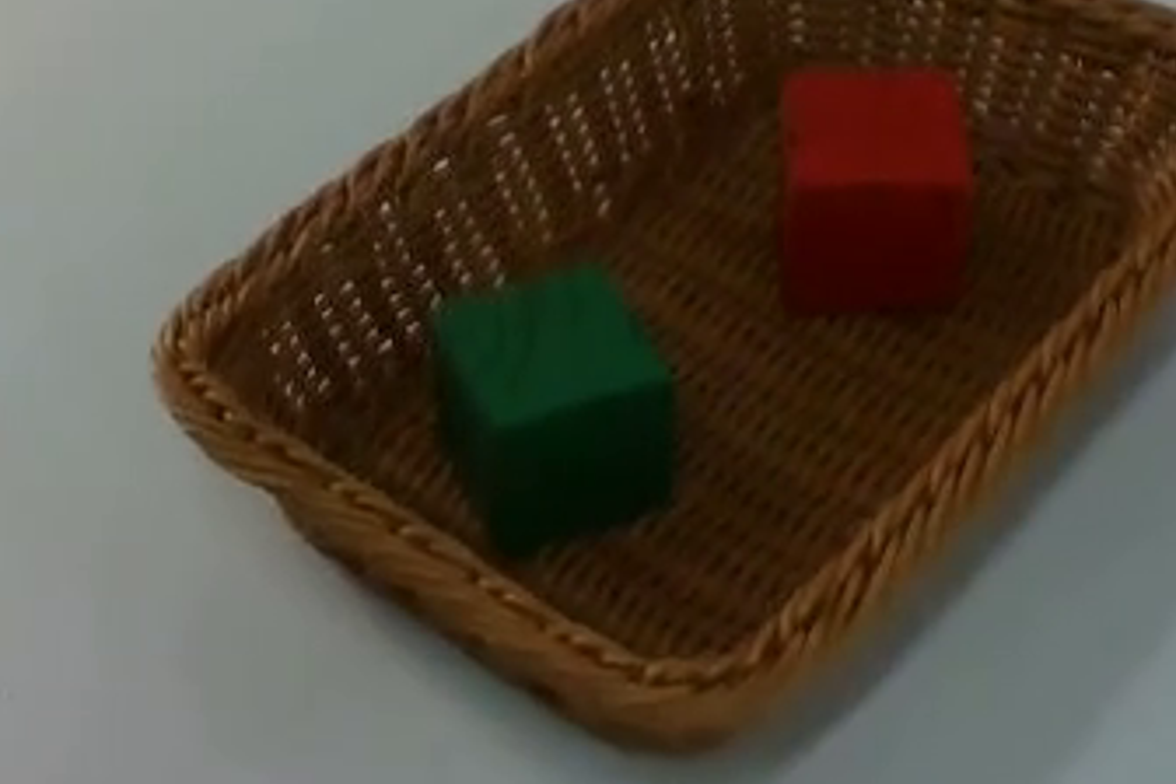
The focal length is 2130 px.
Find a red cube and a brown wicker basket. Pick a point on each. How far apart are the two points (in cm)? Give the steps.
Red cube: pixel (876, 215), depth ≈ 58.5 cm
Brown wicker basket: pixel (838, 442), depth ≈ 58.3 cm
Offset across the image ≈ 6.3 cm
Depth offset = 58.5 - 58.3 = 0.2 cm
Total distance = √(offset across the image² + depth offset²) = √(6.3² + 0.2²) = 6.3 cm
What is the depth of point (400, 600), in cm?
55.7
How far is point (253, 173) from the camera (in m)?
0.685
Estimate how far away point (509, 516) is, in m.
0.544
